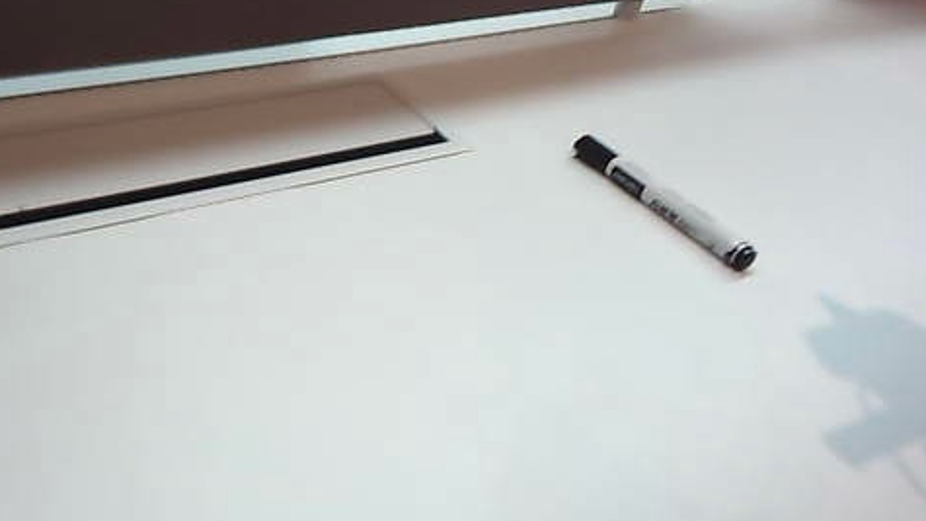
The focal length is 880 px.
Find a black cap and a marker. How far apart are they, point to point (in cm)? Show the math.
Black cap: pixel (587, 147), depth ≈ 61.5 cm
Marker: pixel (636, 182), depth ≈ 58.8 cm
Gap across the image ≈ 3.7 cm
Depth gap = 61.5 − 58.8 = 2.7 cm
Distance = √(gap across the image² + depth gap²) = √(3.7² + 2.7²) = 4.6 cm
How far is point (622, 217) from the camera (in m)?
0.57
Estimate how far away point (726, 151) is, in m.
0.66
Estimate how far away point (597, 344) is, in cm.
46.5
